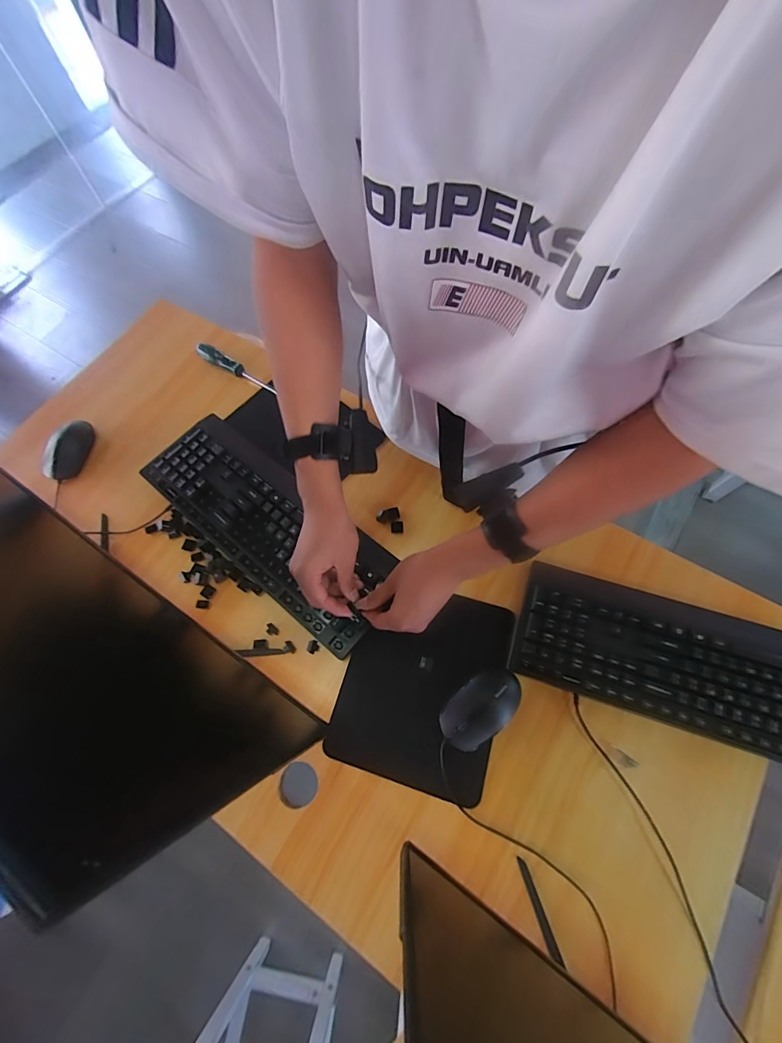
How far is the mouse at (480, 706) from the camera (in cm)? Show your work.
Edge pixels: (444, 742), (517, 678)
Physical span: about 11.8 cm
Span in the image = sqrt((517 - 444)^2 + (742 - 678)^2) = 97 px
Focal length: about 410 px
Depth = focal length * physical span / span in the image = 410 * 11.8 / 97 = 49.9 cm
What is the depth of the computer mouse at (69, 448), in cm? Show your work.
Edge pixels: (83, 420), (53, 481)
Physical span: about 11.3 cm
Span in the image = sqrt((83 - 53)^2 + (481 - 420)^2) = 68 px
Depth = focal length * physical span / span in the image = 410 * 11.3 / 68 = 68.1 cm
